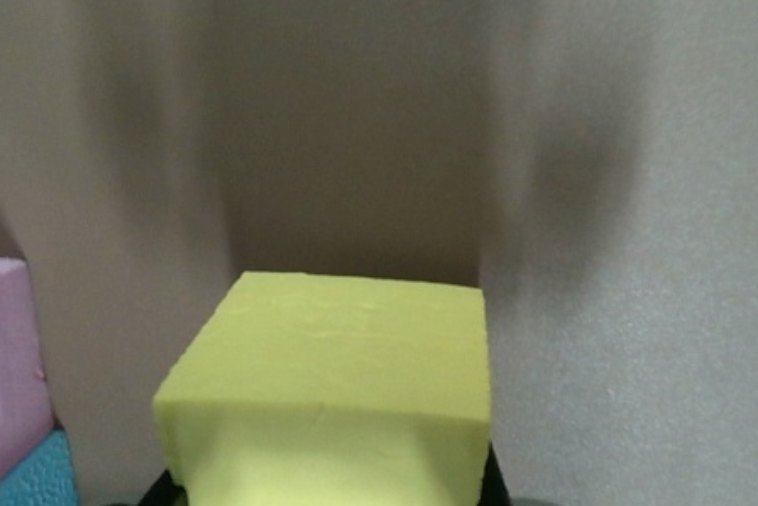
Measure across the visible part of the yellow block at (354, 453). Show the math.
Actual size ≈ 6.0 cm
Endpoints: (166, 453), (486, 453)
Size in pixels = 486 − 166 = 320 px
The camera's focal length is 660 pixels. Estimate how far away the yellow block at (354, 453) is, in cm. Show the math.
Depth = focal length × actual size ÷ size in pixels = 660 × 6.0 ÷ 320 = 12.4 cm
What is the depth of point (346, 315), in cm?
14.9
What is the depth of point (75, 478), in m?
0.231
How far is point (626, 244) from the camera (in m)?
0.164
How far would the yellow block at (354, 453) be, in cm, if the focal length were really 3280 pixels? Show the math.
Depth = focal length × actual size ÷ size in pixels = 3280 × 6.0 ÷ 320 = 61.5 cm
